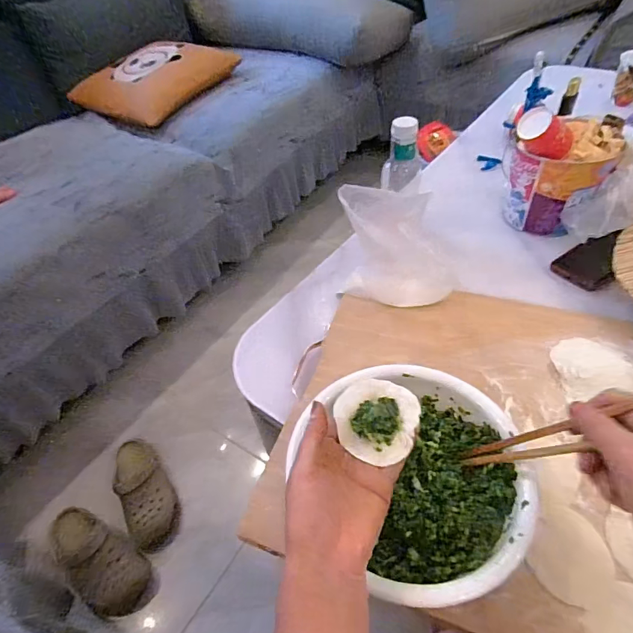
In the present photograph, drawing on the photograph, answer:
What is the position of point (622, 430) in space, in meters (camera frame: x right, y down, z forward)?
(0.222, 0.083, 0.308)

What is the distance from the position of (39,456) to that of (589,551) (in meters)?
1.216

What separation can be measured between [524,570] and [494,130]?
3.079 feet

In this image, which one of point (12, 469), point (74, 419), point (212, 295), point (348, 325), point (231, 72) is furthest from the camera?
point (231, 72)

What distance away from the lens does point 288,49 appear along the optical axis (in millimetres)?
1694

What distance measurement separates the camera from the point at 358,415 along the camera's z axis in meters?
0.357

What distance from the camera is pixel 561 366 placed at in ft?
1.727

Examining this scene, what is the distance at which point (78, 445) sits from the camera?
1.182 m

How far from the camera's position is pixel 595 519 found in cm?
41.3

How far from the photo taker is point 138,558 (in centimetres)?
87.7

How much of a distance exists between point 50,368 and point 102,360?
5.23 inches

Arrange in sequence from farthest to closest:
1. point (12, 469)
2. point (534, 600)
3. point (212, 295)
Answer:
point (212, 295) > point (12, 469) > point (534, 600)

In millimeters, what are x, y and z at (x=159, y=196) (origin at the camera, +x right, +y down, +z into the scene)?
(-435, -334, 1178)

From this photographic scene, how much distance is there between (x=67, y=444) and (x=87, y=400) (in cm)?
12.8

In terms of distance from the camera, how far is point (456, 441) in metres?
0.432

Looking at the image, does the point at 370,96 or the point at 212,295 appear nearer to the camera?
the point at 212,295

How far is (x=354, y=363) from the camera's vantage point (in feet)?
1.876

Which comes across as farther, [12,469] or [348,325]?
[12,469]

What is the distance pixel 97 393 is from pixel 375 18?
63.02 inches

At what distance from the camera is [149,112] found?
54.52 inches

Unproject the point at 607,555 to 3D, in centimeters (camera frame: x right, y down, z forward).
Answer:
(26.5, 21.7, 38.6)

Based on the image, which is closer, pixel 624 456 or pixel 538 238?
pixel 624 456

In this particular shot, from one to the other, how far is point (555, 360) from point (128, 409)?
3.808 feet
